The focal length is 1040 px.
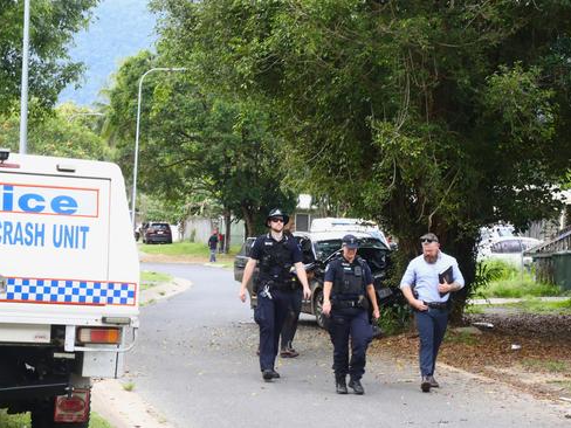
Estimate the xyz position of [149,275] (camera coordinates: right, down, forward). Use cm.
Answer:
(-474, 214, 3604)

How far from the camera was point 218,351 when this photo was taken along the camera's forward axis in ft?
48.0

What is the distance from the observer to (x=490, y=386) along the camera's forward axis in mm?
11397

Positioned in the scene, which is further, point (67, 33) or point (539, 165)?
point (67, 33)

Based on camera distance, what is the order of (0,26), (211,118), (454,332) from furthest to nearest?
(211,118)
(0,26)
(454,332)

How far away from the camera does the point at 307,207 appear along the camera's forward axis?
64975 millimetres

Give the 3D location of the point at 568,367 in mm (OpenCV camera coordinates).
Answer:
(3541, 1928, 13078)

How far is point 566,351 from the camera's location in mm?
14900

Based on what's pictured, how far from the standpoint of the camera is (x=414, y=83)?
1339 centimetres

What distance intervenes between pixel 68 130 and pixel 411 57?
5671 centimetres

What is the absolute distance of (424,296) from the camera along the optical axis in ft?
36.3

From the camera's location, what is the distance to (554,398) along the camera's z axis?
10735 millimetres

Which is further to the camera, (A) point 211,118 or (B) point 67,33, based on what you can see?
(A) point 211,118

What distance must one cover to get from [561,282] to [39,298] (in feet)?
74.0

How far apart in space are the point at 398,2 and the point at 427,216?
338cm

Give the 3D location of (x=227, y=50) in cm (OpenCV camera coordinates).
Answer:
(-85, -239, 1517)

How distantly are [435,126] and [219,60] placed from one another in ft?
12.3

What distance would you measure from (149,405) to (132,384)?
118cm

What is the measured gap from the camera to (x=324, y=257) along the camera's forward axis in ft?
58.2

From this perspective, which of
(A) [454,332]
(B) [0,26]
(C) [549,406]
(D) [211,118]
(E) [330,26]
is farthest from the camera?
(D) [211,118]

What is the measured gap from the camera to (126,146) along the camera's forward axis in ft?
167

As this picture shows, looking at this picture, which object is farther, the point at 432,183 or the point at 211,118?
the point at 211,118

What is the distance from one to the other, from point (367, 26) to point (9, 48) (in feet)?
37.9
